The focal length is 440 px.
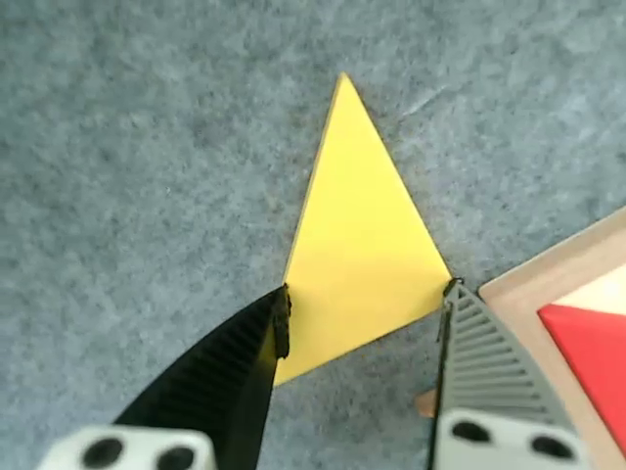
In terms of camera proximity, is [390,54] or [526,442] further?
[390,54]

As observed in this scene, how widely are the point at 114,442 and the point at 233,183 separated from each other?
0.067m

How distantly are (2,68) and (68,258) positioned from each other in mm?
53

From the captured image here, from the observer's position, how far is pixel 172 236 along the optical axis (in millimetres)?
126

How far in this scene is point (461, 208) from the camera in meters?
0.120

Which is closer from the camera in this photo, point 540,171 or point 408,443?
point 540,171

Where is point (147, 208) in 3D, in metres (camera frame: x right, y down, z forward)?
(-0.046, -0.007, 0.123)

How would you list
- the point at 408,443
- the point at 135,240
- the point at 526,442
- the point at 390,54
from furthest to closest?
the point at 408,443, the point at 135,240, the point at 390,54, the point at 526,442

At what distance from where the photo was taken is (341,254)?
12.2 centimetres

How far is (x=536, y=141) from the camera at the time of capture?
0.112 m

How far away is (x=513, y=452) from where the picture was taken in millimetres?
69

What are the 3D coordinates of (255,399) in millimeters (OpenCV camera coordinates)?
(-13, 36, 99)

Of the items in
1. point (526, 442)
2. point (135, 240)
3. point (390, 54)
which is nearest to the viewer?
point (526, 442)

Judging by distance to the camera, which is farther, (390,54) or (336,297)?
(336,297)

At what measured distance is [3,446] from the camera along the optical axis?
16.1 centimetres

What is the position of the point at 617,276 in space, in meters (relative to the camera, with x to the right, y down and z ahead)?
(0.085, 0.012, 0.124)

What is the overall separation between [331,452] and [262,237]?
8.6 centimetres

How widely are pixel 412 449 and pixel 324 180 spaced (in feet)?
0.339

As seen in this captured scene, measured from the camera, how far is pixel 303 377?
14.4 centimetres

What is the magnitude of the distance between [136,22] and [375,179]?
6.8cm

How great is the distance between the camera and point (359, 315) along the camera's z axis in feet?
0.425

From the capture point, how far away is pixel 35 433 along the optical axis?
0.518 ft
